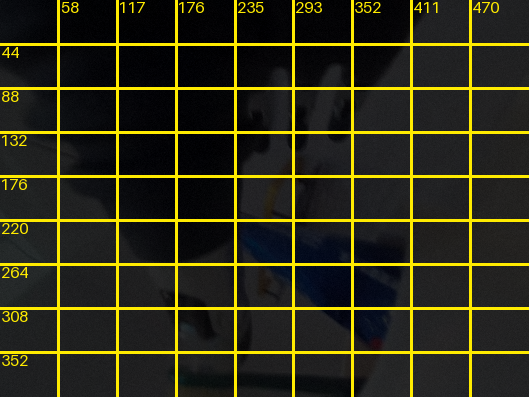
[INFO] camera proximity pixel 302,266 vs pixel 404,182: pixel 302,266
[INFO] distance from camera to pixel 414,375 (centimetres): 6.0
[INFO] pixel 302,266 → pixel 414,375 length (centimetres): 8.6
